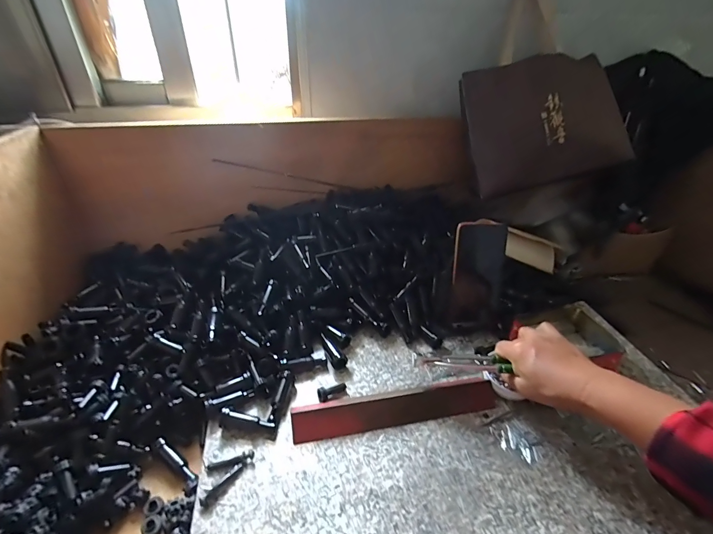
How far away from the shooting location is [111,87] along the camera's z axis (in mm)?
689

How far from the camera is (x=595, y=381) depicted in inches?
14.80

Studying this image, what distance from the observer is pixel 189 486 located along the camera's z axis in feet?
1.295

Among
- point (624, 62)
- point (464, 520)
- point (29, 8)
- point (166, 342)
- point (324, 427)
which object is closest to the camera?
point (464, 520)

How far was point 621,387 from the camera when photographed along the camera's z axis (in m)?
0.363

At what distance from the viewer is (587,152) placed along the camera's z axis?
627 millimetres

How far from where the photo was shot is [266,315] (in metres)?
0.540

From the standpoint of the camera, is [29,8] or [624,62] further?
[624,62]

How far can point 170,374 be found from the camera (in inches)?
18.17

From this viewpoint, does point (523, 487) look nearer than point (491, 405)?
Yes

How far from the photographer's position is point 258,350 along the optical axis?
0.500m

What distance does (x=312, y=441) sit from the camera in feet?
1.402

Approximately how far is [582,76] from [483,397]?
1.911ft

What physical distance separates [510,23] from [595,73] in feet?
0.609

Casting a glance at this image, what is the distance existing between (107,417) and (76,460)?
4.7 centimetres

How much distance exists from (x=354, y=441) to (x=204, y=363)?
0.728 feet

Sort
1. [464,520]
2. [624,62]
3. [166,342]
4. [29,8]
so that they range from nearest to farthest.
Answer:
[464,520]
[166,342]
[29,8]
[624,62]

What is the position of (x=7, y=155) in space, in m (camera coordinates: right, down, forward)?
(-0.486, -0.155, 0.499)

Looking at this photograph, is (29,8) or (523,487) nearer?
(523,487)

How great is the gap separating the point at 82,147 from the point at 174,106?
7.65 inches

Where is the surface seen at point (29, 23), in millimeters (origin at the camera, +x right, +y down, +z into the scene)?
(-541, -403, 591)

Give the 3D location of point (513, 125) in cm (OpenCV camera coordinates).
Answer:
(27.9, -25.1, 63.3)

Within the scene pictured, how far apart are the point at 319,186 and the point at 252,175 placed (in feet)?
0.423
